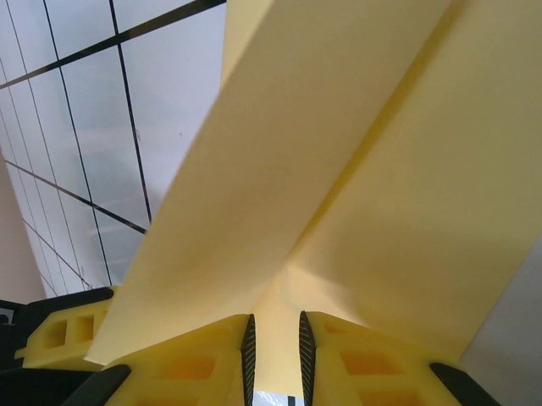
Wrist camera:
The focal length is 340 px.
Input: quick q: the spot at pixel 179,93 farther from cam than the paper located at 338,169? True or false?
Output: true
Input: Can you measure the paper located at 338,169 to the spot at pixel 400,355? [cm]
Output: about 4.2 cm
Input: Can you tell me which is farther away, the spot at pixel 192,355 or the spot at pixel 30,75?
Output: the spot at pixel 30,75
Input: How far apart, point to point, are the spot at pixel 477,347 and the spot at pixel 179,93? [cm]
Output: about 12.5 cm
